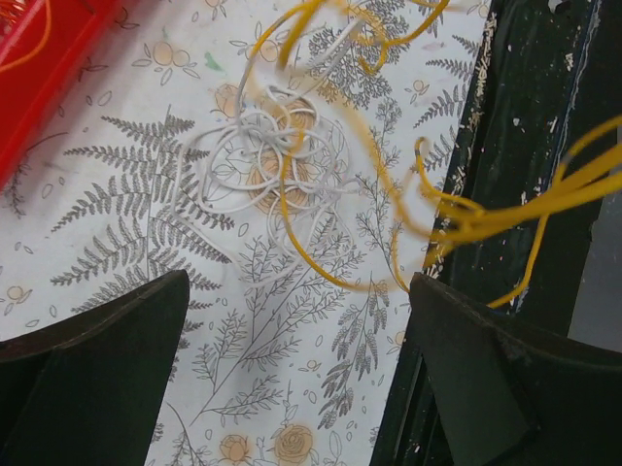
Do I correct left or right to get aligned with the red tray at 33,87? left
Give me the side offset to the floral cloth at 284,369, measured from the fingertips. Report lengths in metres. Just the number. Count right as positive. -0.011
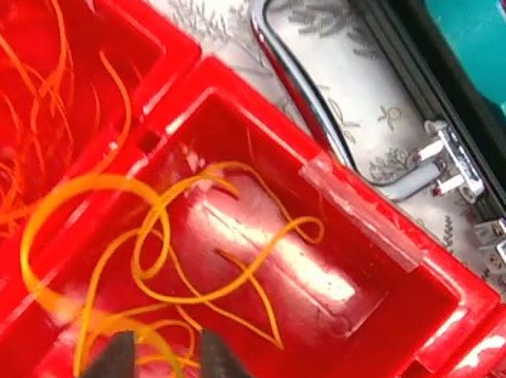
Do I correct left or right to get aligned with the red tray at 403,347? right
